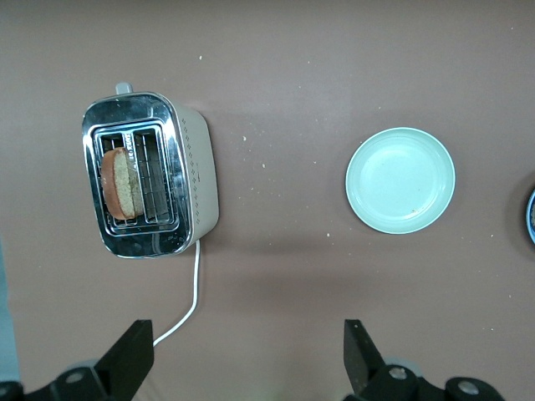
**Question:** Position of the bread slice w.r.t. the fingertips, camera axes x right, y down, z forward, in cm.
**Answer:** [-19.4, -6.8, 28.5]

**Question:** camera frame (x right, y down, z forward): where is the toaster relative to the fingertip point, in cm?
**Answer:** [-14.3, -15.9, 30.4]

